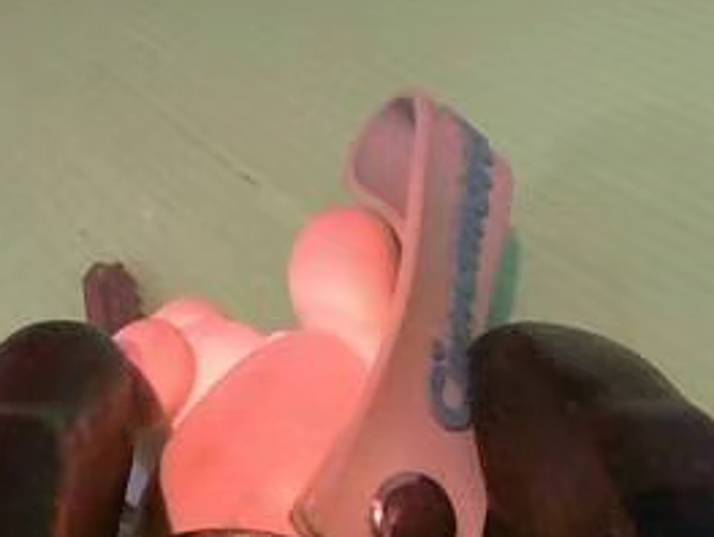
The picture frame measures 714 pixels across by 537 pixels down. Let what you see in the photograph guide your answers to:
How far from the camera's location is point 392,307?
10.4cm

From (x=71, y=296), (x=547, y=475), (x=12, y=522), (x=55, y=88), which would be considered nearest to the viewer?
(x=12, y=522)

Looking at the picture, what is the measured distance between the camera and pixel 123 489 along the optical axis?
0.10m

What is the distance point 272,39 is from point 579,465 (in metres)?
0.14

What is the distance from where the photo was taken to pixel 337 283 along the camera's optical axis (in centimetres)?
11.4

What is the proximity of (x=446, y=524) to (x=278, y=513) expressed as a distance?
0.01m

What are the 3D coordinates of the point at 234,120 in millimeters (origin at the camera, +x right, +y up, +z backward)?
(-21, 25, -185)

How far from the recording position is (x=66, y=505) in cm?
7.3

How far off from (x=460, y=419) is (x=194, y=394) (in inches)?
1.10

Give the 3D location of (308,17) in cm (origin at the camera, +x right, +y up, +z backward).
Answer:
(-0.9, 4.6, -20.5)

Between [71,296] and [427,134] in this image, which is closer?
[427,134]

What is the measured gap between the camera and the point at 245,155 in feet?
0.58

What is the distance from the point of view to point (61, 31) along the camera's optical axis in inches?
9.05

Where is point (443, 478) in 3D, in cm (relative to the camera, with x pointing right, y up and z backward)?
(0.7, -1.9, -9.8)

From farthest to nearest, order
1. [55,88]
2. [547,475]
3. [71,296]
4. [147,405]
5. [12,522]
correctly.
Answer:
[55,88] → [71,296] → [147,405] → [547,475] → [12,522]

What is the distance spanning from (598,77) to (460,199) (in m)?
0.06

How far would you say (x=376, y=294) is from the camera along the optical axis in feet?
0.37

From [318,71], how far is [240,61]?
0.061 feet

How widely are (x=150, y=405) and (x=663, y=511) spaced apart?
5.6cm

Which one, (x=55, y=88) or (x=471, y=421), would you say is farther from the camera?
(x=55, y=88)

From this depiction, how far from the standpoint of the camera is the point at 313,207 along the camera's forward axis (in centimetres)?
16.2

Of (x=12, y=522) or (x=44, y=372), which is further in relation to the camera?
(x=44, y=372)

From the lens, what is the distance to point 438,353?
0.10 meters
